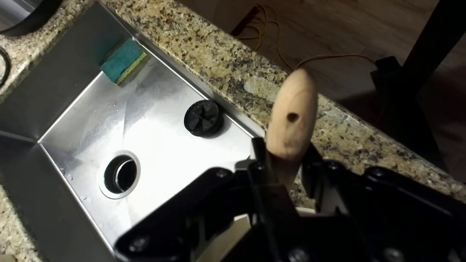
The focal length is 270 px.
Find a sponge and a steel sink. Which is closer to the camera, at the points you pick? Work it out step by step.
Sponge: at (124, 59), depth ≈ 68.4 cm
Steel sink: at (156, 160), depth ≈ 60.7 cm
Depths: 60.7 < 68.4
Answer: steel sink
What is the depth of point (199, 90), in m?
0.611
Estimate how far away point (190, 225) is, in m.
0.097
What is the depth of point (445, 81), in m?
1.113
